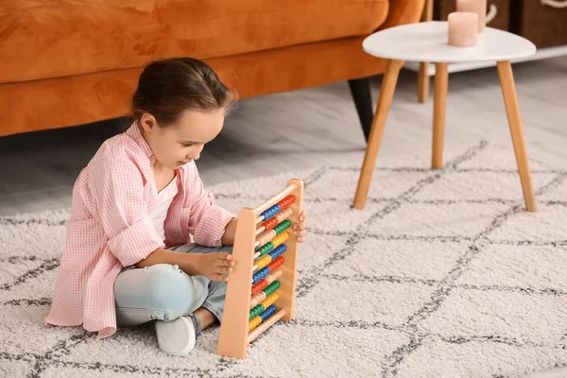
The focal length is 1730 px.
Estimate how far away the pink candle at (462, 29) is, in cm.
478.3
